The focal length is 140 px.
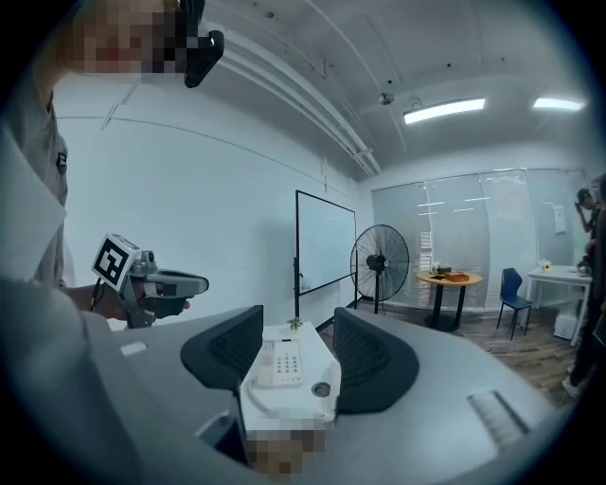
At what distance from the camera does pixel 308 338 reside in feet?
2.134

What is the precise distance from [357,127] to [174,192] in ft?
9.900

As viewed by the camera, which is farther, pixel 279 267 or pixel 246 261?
pixel 279 267

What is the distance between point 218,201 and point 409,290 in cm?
315.3

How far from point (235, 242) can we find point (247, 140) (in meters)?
0.979

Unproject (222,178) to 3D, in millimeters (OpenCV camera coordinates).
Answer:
(-636, -491, 1016)

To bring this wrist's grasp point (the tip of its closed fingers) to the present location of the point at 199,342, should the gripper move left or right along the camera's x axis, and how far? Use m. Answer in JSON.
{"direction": "left", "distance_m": 0.035}

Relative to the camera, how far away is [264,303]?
1232 millimetres

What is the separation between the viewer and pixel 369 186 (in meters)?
2.748

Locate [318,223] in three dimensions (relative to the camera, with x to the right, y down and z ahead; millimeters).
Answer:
(167, -160, 1366)

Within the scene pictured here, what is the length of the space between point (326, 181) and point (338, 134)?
2.269ft

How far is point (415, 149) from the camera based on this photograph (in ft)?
6.749

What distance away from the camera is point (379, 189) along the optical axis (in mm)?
2618

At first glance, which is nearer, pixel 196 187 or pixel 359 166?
pixel 196 187

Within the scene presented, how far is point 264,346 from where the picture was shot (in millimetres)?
508

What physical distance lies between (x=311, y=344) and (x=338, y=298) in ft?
5.431

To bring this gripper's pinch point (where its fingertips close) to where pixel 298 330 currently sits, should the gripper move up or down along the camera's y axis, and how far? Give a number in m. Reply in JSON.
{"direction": "down", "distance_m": 0.462}

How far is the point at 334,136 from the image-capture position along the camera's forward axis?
65.84 inches

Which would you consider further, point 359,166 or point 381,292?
point 359,166

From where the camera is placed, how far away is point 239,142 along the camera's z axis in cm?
111.5

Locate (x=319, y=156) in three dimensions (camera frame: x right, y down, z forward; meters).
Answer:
(0.278, -1.257, 1.986)

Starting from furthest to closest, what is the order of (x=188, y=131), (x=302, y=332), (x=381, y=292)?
(x=381, y=292) > (x=188, y=131) > (x=302, y=332)

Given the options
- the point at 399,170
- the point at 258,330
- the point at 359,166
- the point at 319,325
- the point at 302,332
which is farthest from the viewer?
the point at 359,166

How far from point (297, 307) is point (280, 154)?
1.562m

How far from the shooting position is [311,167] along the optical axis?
1.835 m

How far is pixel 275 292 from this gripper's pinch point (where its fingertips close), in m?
1.324

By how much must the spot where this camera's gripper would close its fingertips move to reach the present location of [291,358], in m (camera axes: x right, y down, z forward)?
(-0.031, 0.400, 0.346)
